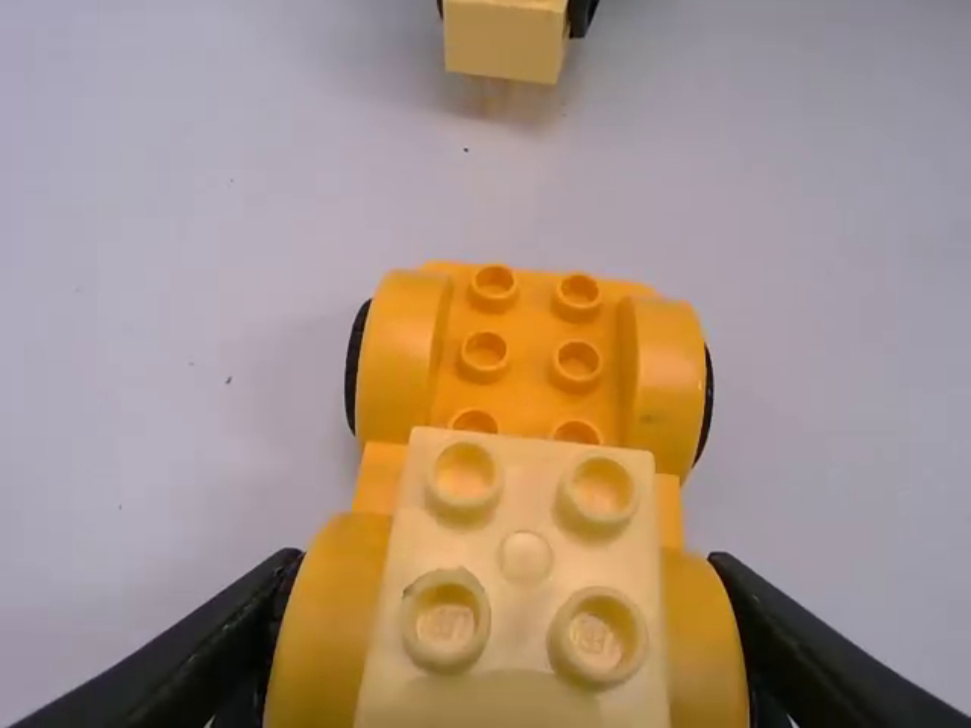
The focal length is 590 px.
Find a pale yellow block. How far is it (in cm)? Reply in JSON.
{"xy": [521, 618], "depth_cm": 6.5}
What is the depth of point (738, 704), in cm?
6.8
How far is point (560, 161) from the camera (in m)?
0.174
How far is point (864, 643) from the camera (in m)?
0.104
